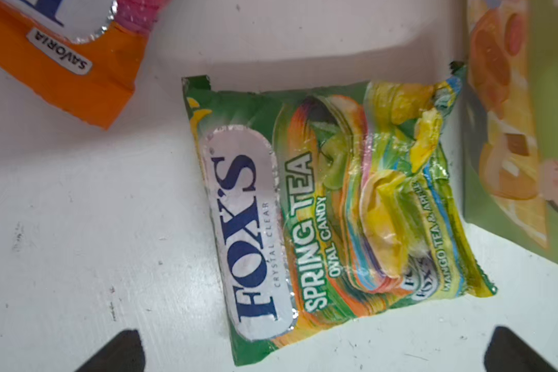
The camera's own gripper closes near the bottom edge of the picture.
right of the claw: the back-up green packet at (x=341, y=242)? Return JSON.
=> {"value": true}
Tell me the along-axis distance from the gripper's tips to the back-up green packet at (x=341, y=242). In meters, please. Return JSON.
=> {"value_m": 0.060}
